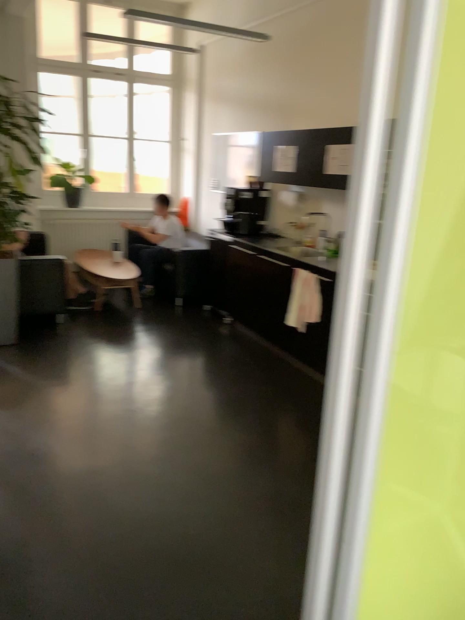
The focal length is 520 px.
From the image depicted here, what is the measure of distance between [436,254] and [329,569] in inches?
31.3

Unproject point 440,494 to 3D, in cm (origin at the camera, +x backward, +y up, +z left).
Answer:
(-135, -50, -55)

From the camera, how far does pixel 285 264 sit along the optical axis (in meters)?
4.20

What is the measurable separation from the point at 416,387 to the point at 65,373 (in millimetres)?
3126

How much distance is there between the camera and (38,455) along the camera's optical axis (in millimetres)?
2781

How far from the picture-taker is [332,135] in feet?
13.7

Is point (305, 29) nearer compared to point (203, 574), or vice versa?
point (203, 574)

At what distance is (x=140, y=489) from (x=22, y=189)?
8.58 feet

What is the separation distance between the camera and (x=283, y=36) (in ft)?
15.3

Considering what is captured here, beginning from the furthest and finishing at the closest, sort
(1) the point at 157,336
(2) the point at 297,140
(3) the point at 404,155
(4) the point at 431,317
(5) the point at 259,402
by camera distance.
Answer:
1. (1) the point at 157,336
2. (2) the point at 297,140
3. (5) the point at 259,402
4. (4) the point at 431,317
5. (3) the point at 404,155

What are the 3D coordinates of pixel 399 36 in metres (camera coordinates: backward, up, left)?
(-0.94, 0.48, -0.31)

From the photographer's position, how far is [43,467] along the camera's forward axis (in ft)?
8.79

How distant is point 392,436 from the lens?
120 cm

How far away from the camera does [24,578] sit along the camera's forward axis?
1.98 metres

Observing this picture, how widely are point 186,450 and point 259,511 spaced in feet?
2.08

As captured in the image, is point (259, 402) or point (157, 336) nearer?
point (259, 402)

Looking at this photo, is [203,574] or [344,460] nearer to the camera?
[344,460]

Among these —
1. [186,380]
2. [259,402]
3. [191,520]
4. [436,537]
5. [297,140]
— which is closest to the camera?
[436,537]

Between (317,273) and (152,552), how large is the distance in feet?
7.95

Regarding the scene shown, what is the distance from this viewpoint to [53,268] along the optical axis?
15.6ft

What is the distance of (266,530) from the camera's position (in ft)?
7.59

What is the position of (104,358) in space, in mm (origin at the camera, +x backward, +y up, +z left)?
(-4160, -445, 1027)

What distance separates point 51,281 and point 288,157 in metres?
2.44
